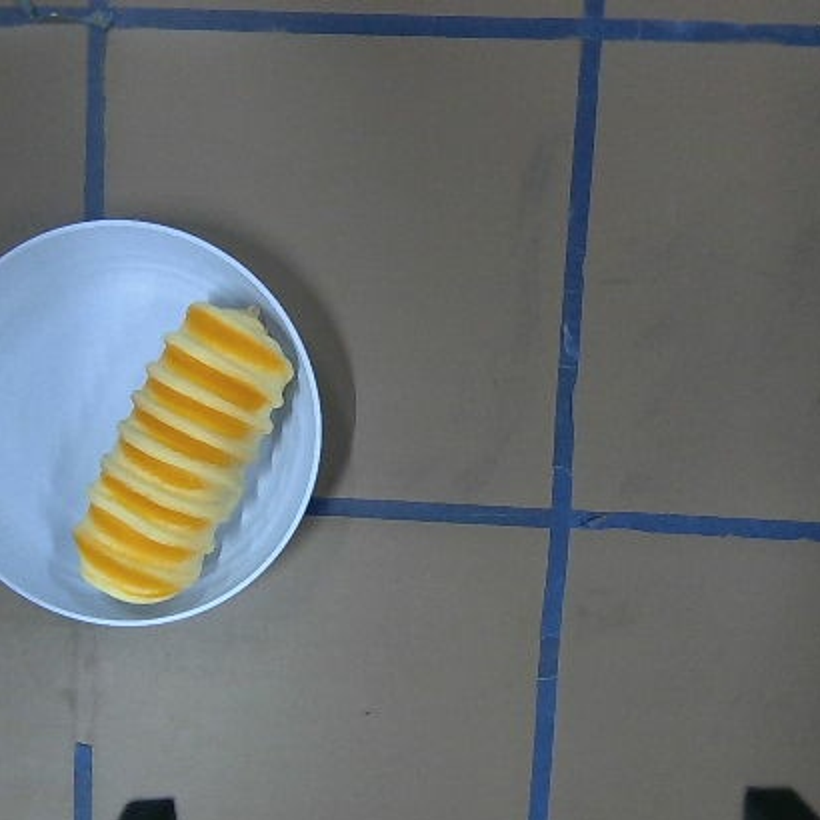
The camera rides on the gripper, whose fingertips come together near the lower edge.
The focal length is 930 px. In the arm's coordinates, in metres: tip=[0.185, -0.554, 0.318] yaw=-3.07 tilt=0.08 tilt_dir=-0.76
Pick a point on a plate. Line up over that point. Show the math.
Plate: at (13, 421)
Where the gripper would land: (446, 560)
Offset right in the image ≈ -0.222 m
Offset up in the image ≈ 0.077 m
Image right, in the arm's axes = (cos(yaw), sin(yaw)) = (cos(-3.07), sin(-3.07)) = (-0.997, -0.072)
Image up, in the arm's axes = (-sin(yaw), cos(yaw)) = (0.072, -0.997)
Move = offset right × image right + offset up × image up = -0.222 × (-0.997, -0.072) + 0.077 × (0.072, -0.997) = (0.227, -0.061) m
Target = tip + move = (0.185, -0.554) + (0.227, -0.061) = (0.412, -0.615) m
Distance to move = √(0.227² + (-0.061)²) = 0.235 m
Lined up already (within 0.02 m)? 0.235 ≥ 0.02, so no
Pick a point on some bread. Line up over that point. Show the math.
Bread: at (185, 457)
Where the gripper would land: (446, 560)
Offset right in the image ≈ -0.122 m
Offset up in the image ≈ 0.057 m
Image right, in the arm's axes = (cos(yaw), sin(yaw)) = (cos(-3.07), sin(-3.07)) = (-0.997, -0.072)
Image up, in the arm's axes = (-sin(yaw), cos(yaw)) = (0.072, -0.997)
Move = offset right × image right + offset up × image up = -0.122 × (-0.997, -0.072) + 0.057 × (0.072, -0.997) = (0.126, -0.048) m
Target = tip + move = (0.185, -0.554) + (0.126, -0.048) = (0.311, -0.602) m
Distance to move = √(0.126² + (-0.048)²) = 0.135 m
Lined up already (within 0.02 m)? 0.135 ≥ 0.02, so no
